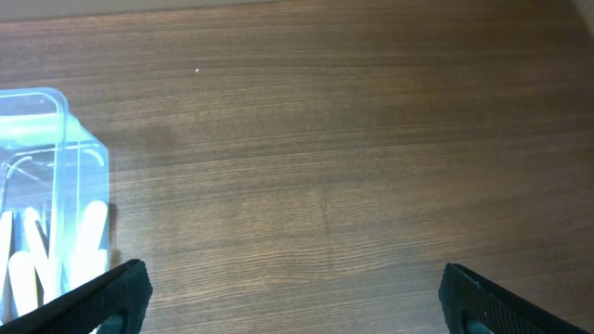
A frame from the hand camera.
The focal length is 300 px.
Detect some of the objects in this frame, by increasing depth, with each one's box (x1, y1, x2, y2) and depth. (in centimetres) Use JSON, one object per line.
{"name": "white plastic utensil", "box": [8, 251, 38, 316], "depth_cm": 29.3}
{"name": "white plastic utensil", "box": [75, 200, 108, 252], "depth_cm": 30.4}
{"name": "white plastic utensil", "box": [23, 208, 57, 304], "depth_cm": 30.5}
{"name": "clear plastic bin", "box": [0, 88, 110, 323], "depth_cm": 30.6}

